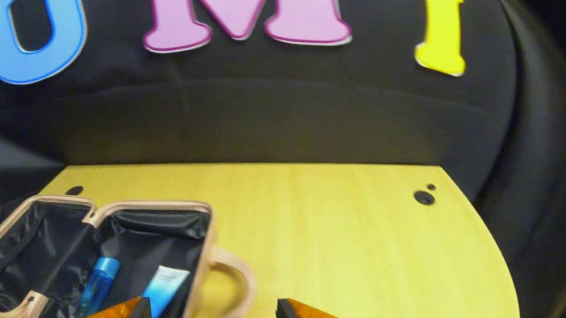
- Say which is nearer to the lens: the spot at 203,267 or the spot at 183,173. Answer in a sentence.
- Out of the spot at 203,267 and the spot at 183,173, closest to the camera is the spot at 203,267.
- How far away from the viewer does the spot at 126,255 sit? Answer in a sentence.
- The scene depth at the spot at 126,255 is 35.3cm.
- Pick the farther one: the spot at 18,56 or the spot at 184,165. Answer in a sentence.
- Given the spot at 18,56 and the spot at 184,165, the farther one from the lens is the spot at 184,165.
